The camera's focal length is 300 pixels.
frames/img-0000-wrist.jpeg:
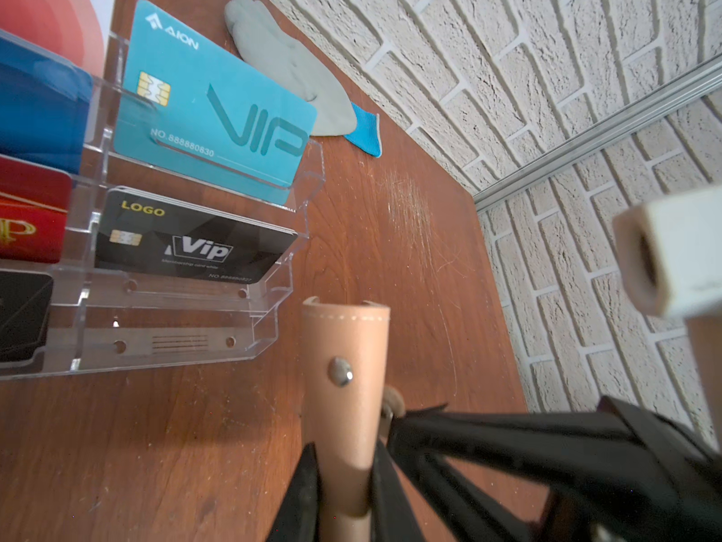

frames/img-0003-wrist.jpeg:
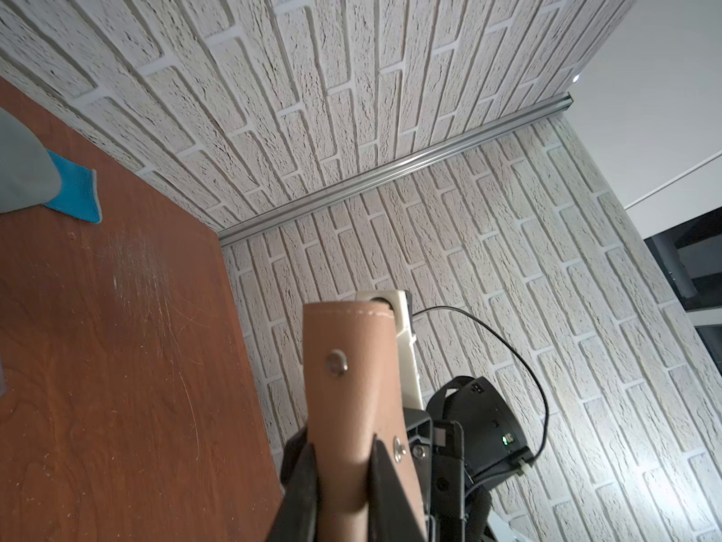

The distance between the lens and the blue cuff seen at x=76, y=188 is 34.3 centimetres.
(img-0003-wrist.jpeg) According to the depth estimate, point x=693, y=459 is 65.1 centimetres from the camera.
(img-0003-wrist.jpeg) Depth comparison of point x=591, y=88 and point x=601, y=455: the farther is point x=591, y=88.
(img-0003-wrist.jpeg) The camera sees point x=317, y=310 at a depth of 7.5 centimetres.
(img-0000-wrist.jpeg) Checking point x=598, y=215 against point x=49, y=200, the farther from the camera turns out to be point x=598, y=215.
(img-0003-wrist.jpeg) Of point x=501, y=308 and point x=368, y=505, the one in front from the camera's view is point x=368, y=505.
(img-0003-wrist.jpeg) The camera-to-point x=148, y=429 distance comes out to 34.2 centimetres.
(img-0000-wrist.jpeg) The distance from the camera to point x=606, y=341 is 55.5 centimetres.
